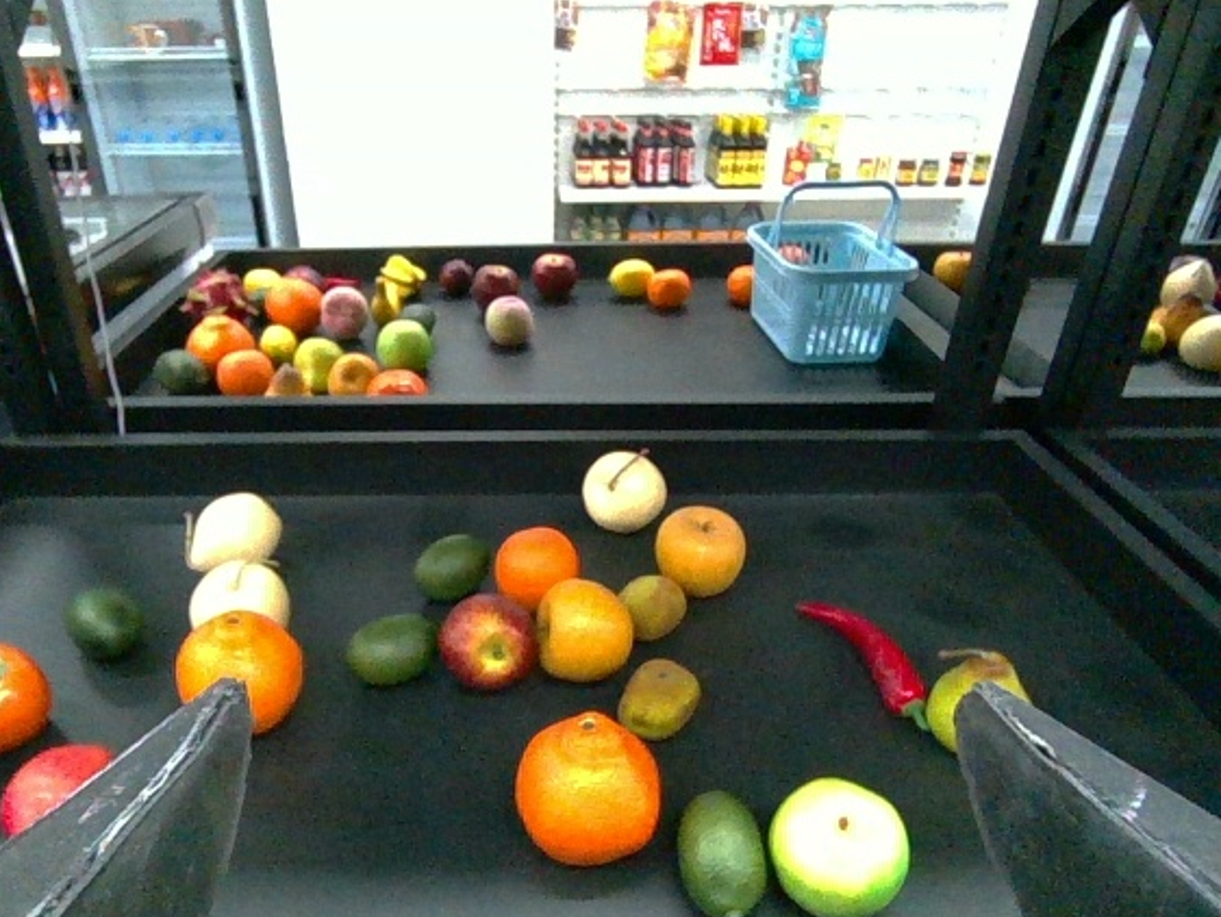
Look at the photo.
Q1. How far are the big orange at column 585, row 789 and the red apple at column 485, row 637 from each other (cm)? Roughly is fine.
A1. approximately 18 cm

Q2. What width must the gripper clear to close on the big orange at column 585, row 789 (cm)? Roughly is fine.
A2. approximately 9 cm

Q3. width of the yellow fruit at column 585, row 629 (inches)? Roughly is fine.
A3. approximately 3 in

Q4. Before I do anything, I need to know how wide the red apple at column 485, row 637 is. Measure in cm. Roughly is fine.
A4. approximately 8 cm

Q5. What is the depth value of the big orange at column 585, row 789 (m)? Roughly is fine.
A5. approximately 0.54 m

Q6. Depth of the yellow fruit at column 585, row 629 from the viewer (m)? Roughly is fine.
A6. approximately 0.70 m

